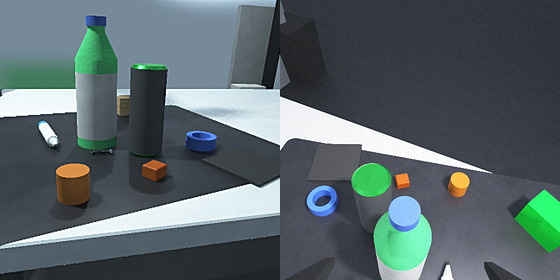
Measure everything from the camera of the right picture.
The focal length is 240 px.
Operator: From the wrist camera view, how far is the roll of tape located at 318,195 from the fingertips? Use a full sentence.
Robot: The Euclidean distance from the gripper fingertips to the roll of tape located at 318,195 is 12.9 inches.
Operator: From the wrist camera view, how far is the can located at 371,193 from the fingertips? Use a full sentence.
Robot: The Euclidean distance from the gripper fingertips to the can located at 371,193 is 6.3 inches.
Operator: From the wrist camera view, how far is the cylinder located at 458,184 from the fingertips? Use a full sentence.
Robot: The Euclidean distance from the gripper fingertips to the cylinder located at 458,184 is 11.8 inches.
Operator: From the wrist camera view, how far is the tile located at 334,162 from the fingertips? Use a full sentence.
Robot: The Euclidean distance from the gripper fingertips to the tile located at 334,162 is 14.7 inches.
